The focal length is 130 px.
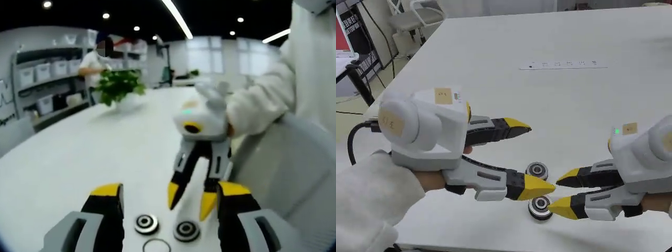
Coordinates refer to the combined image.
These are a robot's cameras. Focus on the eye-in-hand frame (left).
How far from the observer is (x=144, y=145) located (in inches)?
17.86

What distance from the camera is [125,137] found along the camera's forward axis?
1.690 feet

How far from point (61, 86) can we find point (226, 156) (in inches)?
116.20

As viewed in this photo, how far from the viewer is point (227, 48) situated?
12.985 ft

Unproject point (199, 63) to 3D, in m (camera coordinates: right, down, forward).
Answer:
(1.185, -2.373, 4.510)

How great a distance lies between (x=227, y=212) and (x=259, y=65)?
18.052 ft

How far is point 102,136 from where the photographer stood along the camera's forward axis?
53.9cm

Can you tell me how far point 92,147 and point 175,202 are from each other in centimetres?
40.6

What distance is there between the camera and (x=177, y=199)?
197 millimetres

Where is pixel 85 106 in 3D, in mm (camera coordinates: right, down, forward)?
(-1816, -415, 2475)

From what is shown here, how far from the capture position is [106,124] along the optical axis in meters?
0.673

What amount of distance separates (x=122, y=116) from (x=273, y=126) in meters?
0.773

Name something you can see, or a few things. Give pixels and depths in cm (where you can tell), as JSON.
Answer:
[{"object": "ring", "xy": [157, 249]}, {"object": "potted plant", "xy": [116, 87], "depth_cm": 74.1}]

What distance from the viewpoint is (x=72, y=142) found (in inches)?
19.36

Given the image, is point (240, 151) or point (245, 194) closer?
point (245, 194)

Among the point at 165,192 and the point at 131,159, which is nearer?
the point at 165,192

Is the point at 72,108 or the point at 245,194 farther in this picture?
the point at 72,108

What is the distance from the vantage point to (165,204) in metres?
0.228
